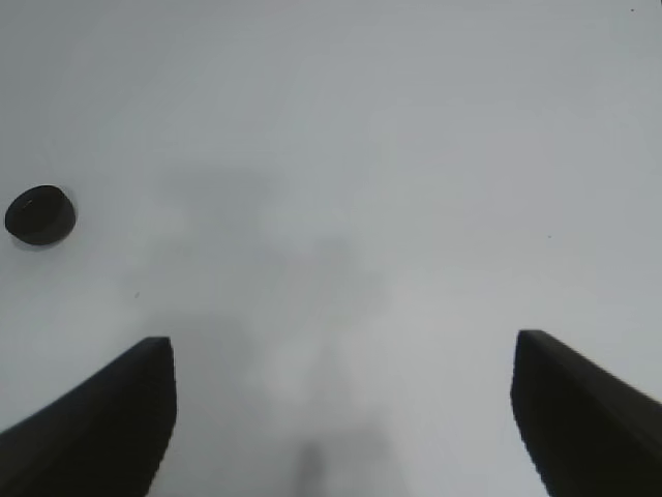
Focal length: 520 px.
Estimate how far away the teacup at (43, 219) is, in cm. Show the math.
Physical size ≈ 4.6 cm
Opposite edges: (19, 195), (63, 239)
Apparent size = √((63 - 19)² + (239 - 195)²) = 62 px
Depth = focal length × physical size / apparent size = 520 × 4.6 / 62 = 38.6 cm
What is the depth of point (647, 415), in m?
0.081
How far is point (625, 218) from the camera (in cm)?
38.5
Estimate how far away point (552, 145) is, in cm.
42.3
